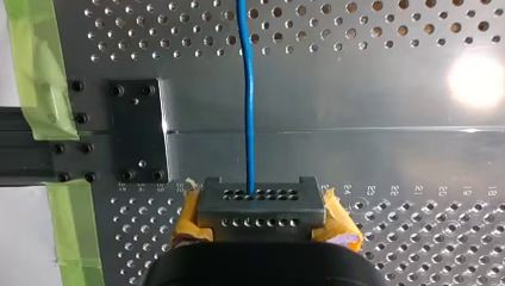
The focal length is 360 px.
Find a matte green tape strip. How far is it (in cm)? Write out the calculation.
Location: (37, 55)
Edges: (16, 74), (64, 65)
Size in pixels = sqrt((64 - 16)^2 + (74 - 65)^2) = 49 px
Real size: about 4.9 cm
Depth = focal length * real size / size in pixels = 360 * 4.9 / 49 = 36.0 cm
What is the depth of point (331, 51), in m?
0.300
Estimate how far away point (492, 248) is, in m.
0.319
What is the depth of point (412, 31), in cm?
28.8
